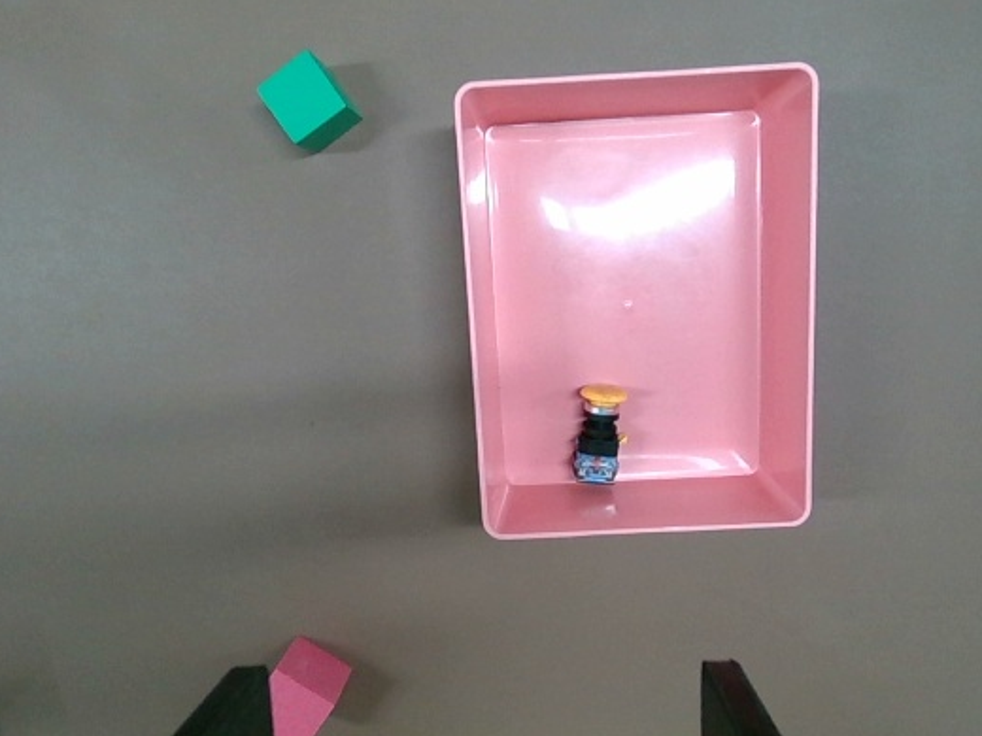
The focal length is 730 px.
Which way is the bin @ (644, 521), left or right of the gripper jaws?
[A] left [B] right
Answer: B
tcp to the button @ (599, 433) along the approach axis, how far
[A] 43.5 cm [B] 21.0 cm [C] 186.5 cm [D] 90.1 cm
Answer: A
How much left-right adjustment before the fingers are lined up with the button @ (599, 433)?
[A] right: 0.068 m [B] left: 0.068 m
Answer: A
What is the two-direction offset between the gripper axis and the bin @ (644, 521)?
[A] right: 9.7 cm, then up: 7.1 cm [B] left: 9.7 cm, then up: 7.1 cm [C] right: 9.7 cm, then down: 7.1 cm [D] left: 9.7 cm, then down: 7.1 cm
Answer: C
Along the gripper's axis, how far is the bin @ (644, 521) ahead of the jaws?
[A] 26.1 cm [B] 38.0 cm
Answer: B
